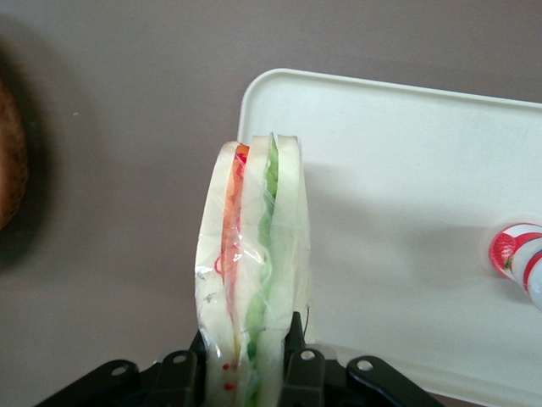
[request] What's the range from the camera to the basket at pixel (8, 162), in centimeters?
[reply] 29 cm
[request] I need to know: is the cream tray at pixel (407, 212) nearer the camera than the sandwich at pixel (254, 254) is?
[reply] no
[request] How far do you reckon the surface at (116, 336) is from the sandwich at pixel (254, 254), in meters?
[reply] 0.32 m
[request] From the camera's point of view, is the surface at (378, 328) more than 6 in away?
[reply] yes
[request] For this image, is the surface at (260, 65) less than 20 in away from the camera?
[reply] yes
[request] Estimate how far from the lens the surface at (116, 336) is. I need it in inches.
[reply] 15 in
